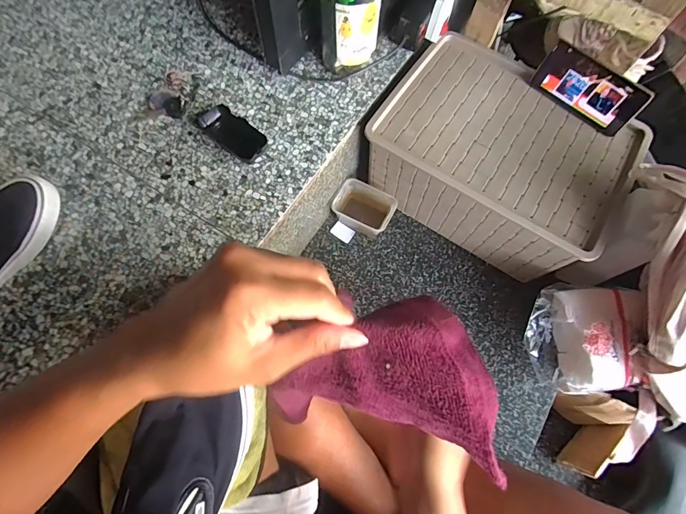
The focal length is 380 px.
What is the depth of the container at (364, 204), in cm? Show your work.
Edge pixels: (335, 194), (389, 221)
Actual size across the view ≈ 11.4 cm
Apparent size = √((389 − 335)² + (221 − 194)²) = 60 px
Depth = focal length × actual size / apparent size = 380 × 11.4 / 60 = 72.2 cm
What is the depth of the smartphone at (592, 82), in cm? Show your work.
Edge pixels: (542, 61), (636, 115)
Actual size across the view ≈ 17.5 cm
Apparent size = √((636 − 542)² + (115 − 61)²) = 108 px
Depth = focal length × actual size / apparent size = 380 × 17.5 / 108 = 61.6 cm
